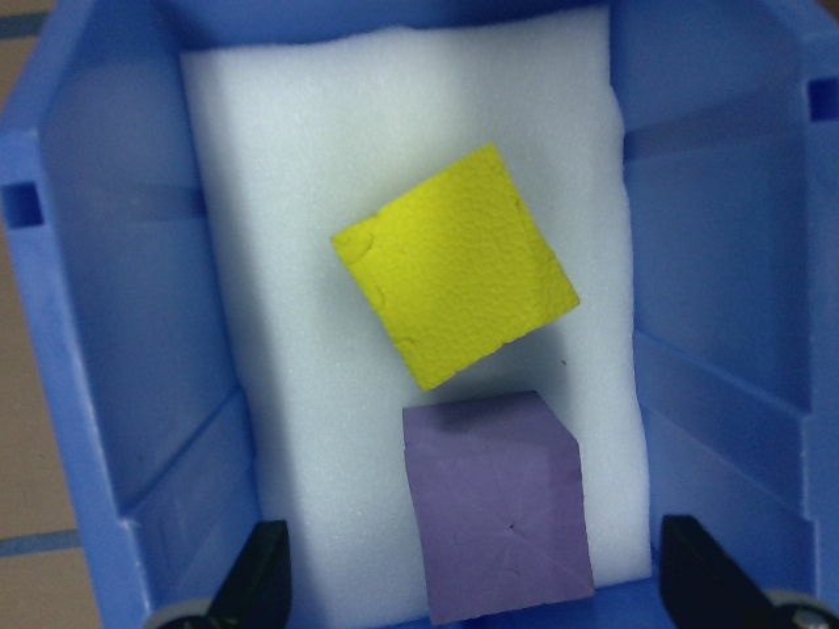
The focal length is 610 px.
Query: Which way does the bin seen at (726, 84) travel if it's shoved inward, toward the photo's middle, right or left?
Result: left
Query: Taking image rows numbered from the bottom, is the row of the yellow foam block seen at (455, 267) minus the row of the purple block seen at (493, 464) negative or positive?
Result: positive
